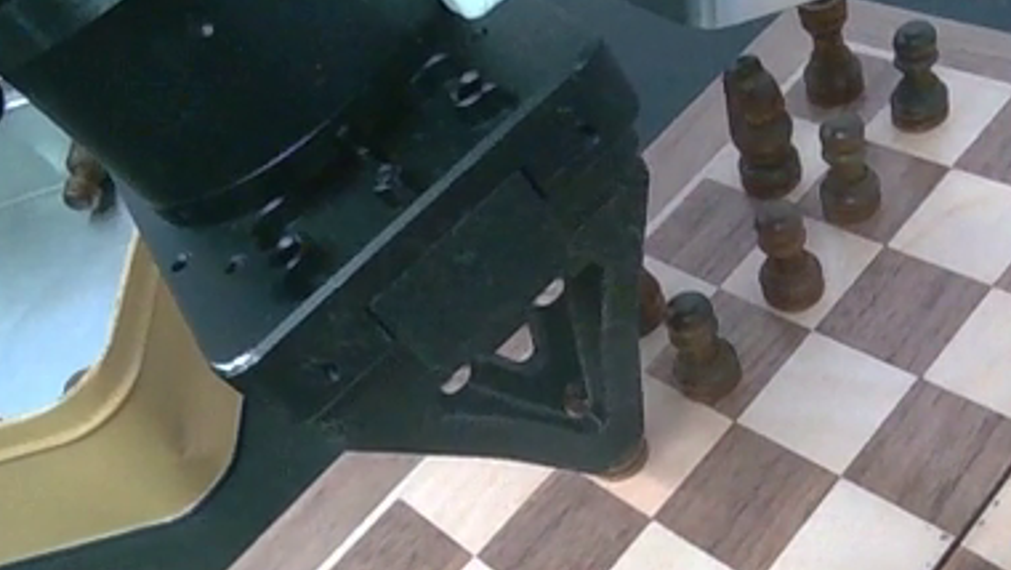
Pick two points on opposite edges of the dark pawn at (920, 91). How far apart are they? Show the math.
True span ≈ 2.9 cm
Edges: (920, 19), (920, 131)
Span in the image = 131 - 19 = 112 px
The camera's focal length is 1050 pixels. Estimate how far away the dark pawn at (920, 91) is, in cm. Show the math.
Depth = focal length · true span / span in the image = 1050 · 2.9 / 112 = 27.2 cm
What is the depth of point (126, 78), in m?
0.127
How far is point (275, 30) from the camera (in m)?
0.129
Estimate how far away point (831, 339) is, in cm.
24.8
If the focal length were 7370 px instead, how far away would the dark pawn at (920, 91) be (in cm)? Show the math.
Depth = focal length · true span / span in the image = 7370 · 2.9 / 112 = 190.8 cm
